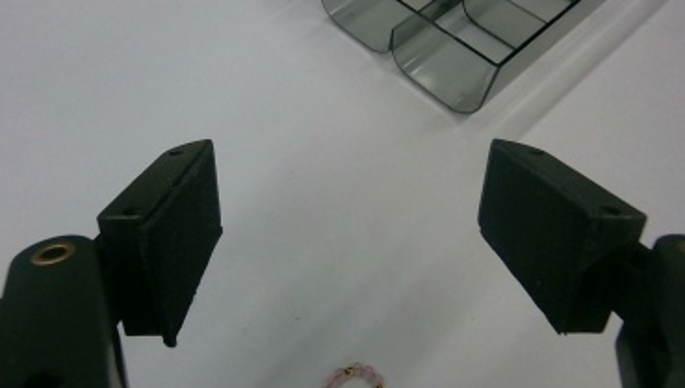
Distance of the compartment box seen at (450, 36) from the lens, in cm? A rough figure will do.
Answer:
About 18cm.
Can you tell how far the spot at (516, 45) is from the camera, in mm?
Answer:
234mm.
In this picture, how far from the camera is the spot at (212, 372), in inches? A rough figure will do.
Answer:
Roughly 6in.
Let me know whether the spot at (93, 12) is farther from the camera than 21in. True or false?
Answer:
False.
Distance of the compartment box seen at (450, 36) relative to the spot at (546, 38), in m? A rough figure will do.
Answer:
Looks like 0.06m.
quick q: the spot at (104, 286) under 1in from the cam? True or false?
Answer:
False.
